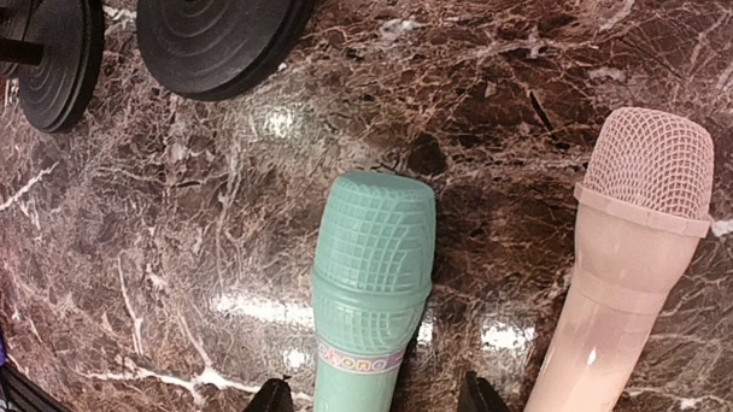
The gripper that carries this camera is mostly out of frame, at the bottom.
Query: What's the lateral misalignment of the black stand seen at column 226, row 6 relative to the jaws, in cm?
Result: left 6.9 centimetres
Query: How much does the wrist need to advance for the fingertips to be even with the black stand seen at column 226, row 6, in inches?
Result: roughly 5.0 inches
